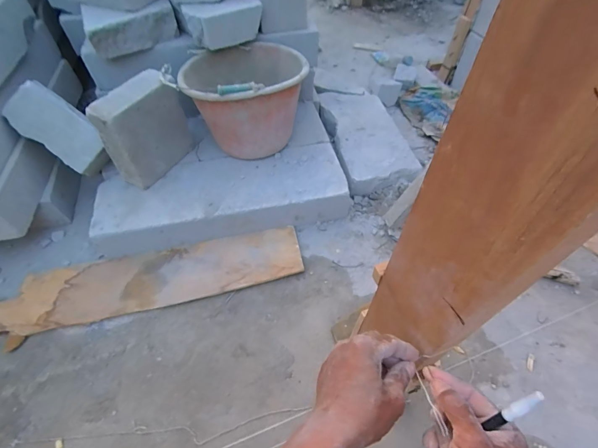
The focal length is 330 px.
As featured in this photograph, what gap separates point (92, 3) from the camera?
2.613 feet

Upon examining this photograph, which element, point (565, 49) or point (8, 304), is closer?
point (565, 49)

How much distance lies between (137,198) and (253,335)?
43.0 cm

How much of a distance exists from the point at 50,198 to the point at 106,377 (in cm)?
46.1

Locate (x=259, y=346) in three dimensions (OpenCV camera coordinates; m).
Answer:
(-0.080, 0.250, 0.667)

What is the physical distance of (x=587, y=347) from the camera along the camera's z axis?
680 millimetres

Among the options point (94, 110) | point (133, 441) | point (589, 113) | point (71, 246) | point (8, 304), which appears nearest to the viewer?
point (589, 113)

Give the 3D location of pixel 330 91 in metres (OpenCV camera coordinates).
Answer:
(0.108, -0.459, 1.133)

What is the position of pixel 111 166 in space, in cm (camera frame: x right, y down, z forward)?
(-48.3, -14.9, 84.3)

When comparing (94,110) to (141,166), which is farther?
(141,166)

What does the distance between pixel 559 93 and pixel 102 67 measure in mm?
1017

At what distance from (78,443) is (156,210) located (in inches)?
18.00

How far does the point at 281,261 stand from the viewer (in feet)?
2.533

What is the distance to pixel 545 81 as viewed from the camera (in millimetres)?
162

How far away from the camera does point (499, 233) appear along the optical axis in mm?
217

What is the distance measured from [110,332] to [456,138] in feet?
2.442

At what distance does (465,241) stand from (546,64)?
12.8 cm

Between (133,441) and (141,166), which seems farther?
(141,166)

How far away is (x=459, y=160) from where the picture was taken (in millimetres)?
233

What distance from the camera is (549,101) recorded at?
0.534ft

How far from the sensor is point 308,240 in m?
0.821

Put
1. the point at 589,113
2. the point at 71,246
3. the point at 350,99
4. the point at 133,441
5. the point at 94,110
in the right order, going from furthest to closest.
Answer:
1. the point at 350,99
2. the point at 71,246
3. the point at 94,110
4. the point at 133,441
5. the point at 589,113

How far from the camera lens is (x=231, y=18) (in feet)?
2.546
